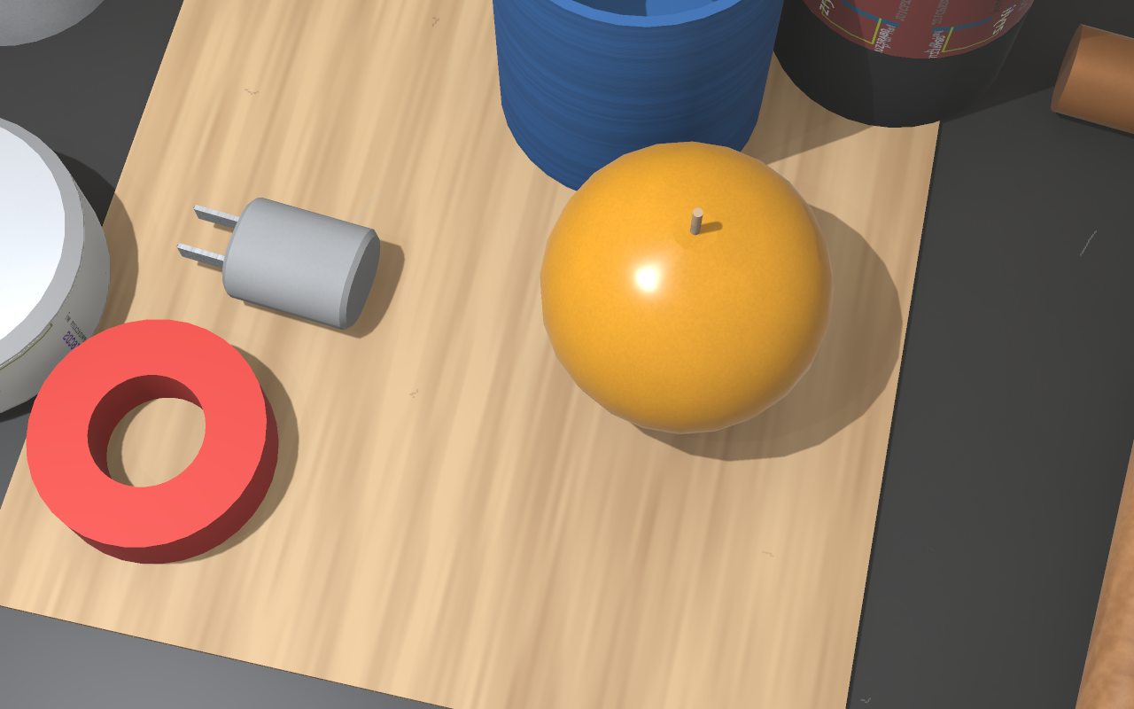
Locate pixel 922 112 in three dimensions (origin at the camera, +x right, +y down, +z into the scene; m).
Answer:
(0.107, -0.072, 0.480)

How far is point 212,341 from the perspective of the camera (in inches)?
17.45

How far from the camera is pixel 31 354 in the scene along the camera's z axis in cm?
43.5

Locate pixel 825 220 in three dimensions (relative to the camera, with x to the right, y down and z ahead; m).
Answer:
(0.077, -0.040, 0.476)

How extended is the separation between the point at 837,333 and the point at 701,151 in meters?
0.082

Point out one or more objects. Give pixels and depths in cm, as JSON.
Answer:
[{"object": "plug", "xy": [294, 261], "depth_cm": 44.6}]

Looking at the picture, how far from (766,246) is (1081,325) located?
0.404ft

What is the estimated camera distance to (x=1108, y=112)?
47.4 cm

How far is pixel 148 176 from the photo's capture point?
483mm

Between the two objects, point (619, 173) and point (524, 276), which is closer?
point (619, 173)

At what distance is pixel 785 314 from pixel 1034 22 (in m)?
0.168

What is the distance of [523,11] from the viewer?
0.408 meters

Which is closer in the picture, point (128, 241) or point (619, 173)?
point (619, 173)

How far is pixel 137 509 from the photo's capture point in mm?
426

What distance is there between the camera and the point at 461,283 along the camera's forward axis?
470 mm

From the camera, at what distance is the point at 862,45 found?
451mm

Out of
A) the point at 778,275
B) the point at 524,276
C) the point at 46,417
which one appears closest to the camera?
the point at 778,275

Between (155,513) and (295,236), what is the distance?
85mm
